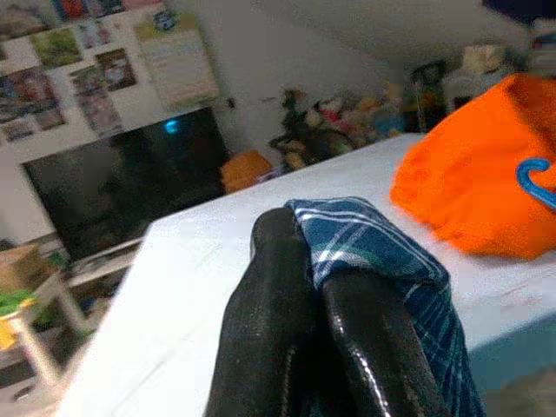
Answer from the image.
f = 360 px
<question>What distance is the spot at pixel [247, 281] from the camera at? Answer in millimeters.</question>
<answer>around 65 millimeters</answer>
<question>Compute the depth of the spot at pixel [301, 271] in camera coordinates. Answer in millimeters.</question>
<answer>around 65 millimeters</answer>
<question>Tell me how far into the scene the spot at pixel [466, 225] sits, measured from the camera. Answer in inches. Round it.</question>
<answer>around 15 inches</answer>
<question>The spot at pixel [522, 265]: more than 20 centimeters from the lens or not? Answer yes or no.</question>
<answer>yes</answer>
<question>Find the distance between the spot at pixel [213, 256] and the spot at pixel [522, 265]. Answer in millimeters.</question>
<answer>around 434 millimeters</answer>
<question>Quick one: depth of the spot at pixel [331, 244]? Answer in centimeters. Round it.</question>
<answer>around 7 centimeters</answer>
